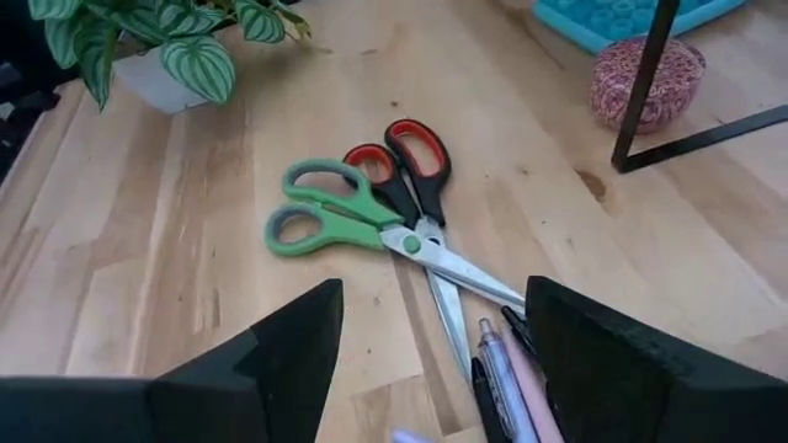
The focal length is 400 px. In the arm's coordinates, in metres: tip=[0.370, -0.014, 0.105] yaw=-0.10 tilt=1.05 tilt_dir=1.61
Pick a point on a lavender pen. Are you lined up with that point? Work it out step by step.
Lavender pen: at (510, 404)
Going straight down, the gripper lands at: (470, 402)
Error right in the image ≈ 0.019 m
Error up in the image ≈ -0.004 m
Image right, in the arm's axes = (cos(yaw), sin(yaw)) = (cos(-0.10), sin(-0.10)) = (0.995, -0.100)
Image up, in the arm's axes = (-sin(yaw), cos(yaw)) = (0.100, 0.995)
Move = error right × image right + error up × image up = 0.019 × (0.995, -0.100) + (-0.004) × (0.100, 0.995) = (0.019, -0.006) m
Goal = tip + move = (0.370, -0.014) + (0.019, -0.006) = (0.389, -0.020) m
Length of the move = √(0.019² + (-0.006)²) = 0.01992 m
Lined up (within 0.02 m)? 0.01992 < 0.02, so yes
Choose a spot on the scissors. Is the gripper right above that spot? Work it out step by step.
Scissors: at (422, 214)
Going straight down, the gripper lands at: (470, 402)
Error right in the image ≈ -0.017 m
Error up in the image ≈ 0.115 m
Image right, in the arm's axes = (cos(yaw), sin(yaw)) = (cos(-0.10), sin(-0.10)) = (0.995, -0.100)
Image up, in the arm's axes = (-sin(yaw), cos(yaw)) = (0.100, 0.995)
Move = error right × image right + error up × image up = -0.017 × (0.995, -0.100) + 0.115 × (0.100, 0.995) = (-0.005, 0.116) m
Goal = tip + move = (0.370, -0.014) + (-0.005, 0.116) = (0.365, 0.102) m
Length of the move = √((-0.005)² + 0.116²) = 0.116 m
Lined up (within 0.02 m)? 0.116 ≥ 0.02, so no
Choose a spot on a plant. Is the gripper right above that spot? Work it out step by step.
Plant: at (174, 25)
Going straight down, the gripper lands at: (470, 402)
Error right in the image ≈ -0.197 m
Error up in the image ≈ 0.275 m
Image right, in the arm's axes = (cos(yaw), sin(yaw)) = (cos(-0.10), sin(-0.10)) = (0.995, -0.100)
Image up, in the arm's axes = (-sin(yaw), cos(yaw)) = (0.100, 0.995)
Move = error right × image right + error up × image up = -0.197 × (0.995, -0.100) + 0.275 × (0.100, 0.995) = (-0.169, 0.293) m
Goal = tip + move = (0.370, -0.014) + (-0.169, 0.293) = (0.201, 0.279) m
Length of the move = √((-0.169)² + 0.293²) = 0.338 m
Lined up (within 0.02 m)? 0.338 ≥ 0.02, so no
